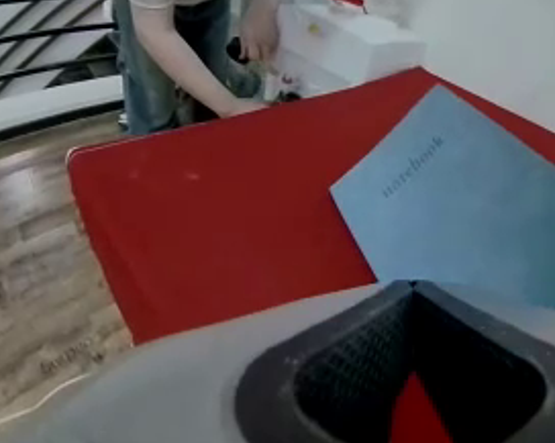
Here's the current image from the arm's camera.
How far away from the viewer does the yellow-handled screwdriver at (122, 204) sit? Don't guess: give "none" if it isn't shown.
none
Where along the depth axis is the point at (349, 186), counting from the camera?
27.5 cm
